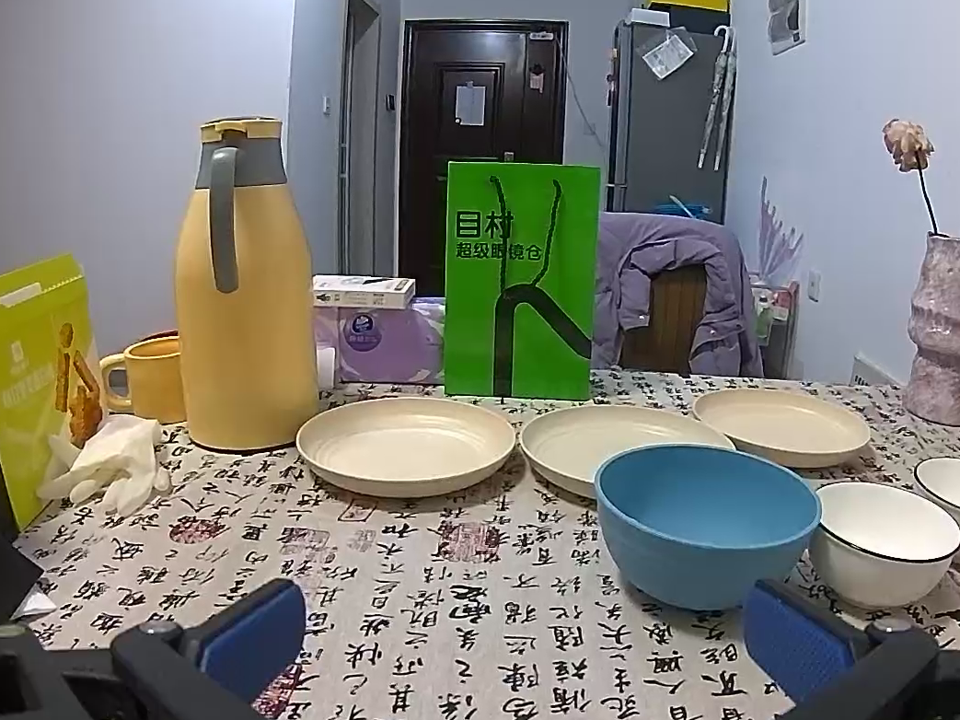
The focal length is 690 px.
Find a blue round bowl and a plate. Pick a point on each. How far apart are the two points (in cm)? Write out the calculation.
Blue round bowl: at (736, 507), depth ≈ 49.1 cm
Plate: at (388, 445), depth ≈ 67.5 cm
Offset in the image plane ≈ 29.5 cm
Depth offset = 67.5 − 49.1 = 18.4 cm
Total distance = √(offset in the image plane² + depth offset²) = √(29.5² + 18.4²) = 34.8 cm
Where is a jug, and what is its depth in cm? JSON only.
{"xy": [245, 303], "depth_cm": 59.3}
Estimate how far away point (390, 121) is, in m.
4.715
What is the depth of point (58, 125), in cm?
264.9
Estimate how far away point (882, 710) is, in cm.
7.3
